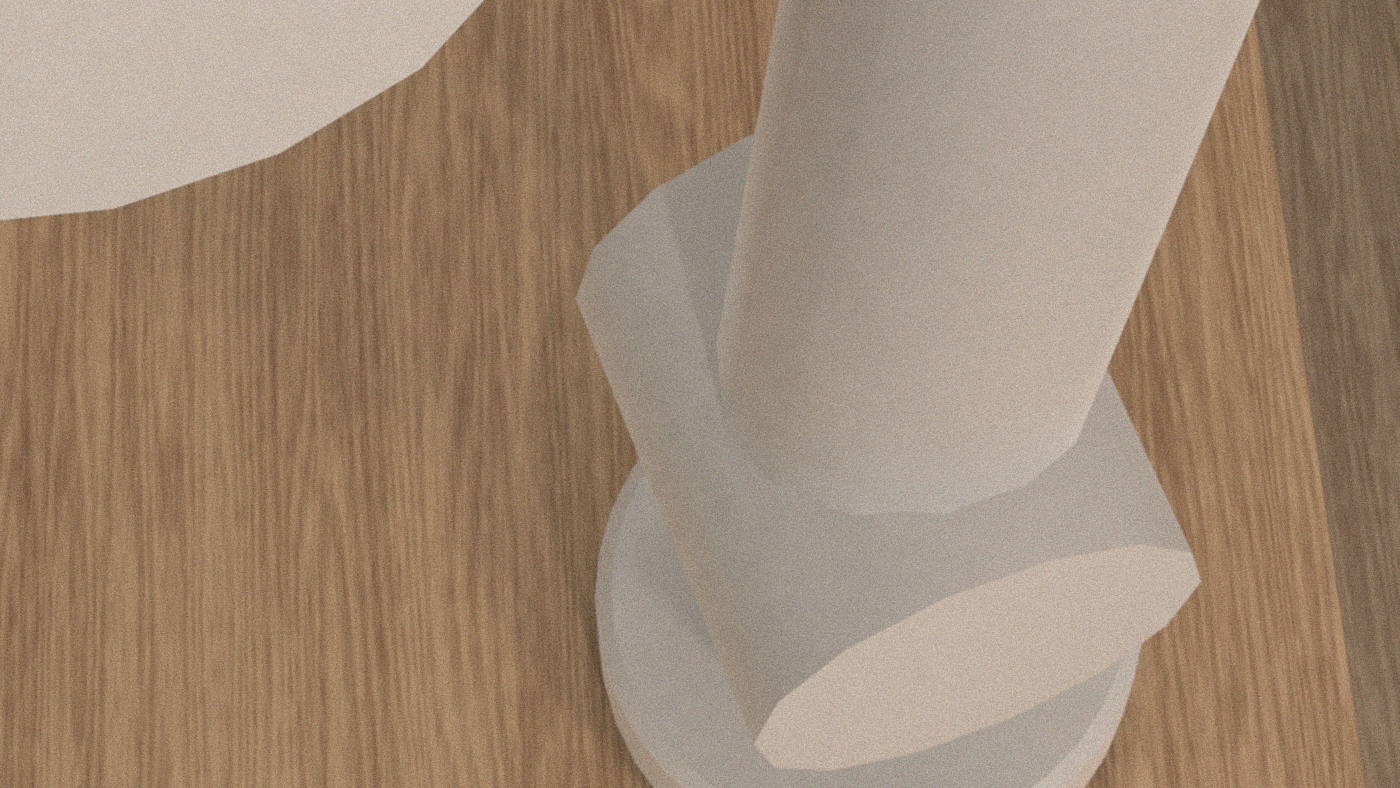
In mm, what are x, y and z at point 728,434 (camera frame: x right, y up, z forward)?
(6, -8, 713)

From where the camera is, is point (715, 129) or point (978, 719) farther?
point (715, 129)

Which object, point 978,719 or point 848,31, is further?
point 978,719

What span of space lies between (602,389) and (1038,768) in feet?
0.51

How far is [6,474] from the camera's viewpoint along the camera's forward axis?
886 millimetres

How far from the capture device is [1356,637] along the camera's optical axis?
6.114 ft

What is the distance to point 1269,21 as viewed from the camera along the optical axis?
201.0cm

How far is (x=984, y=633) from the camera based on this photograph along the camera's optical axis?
0.71 metres

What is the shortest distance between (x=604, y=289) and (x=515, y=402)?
154 mm

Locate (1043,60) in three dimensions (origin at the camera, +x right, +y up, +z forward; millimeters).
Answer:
(52, 50, 534)

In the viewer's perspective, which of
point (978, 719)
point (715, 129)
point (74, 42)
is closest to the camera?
point (74, 42)

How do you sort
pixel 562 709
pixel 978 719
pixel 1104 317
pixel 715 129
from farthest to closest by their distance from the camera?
1. pixel 715 129
2. pixel 562 709
3. pixel 978 719
4. pixel 1104 317

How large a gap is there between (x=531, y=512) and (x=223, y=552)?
77mm

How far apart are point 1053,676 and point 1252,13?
0.24m

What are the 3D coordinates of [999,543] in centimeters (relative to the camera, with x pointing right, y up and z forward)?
(5.8, -2.9, 68.7)

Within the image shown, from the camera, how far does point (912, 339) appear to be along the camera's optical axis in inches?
24.51

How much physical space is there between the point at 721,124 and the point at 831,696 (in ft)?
0.82

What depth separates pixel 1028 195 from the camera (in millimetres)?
572

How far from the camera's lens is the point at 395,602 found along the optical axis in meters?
0.87

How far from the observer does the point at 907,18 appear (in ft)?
1.77

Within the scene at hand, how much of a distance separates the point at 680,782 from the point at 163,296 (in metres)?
0.20

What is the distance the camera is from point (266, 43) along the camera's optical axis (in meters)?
0.43

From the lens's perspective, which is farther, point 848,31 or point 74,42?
point 848,31
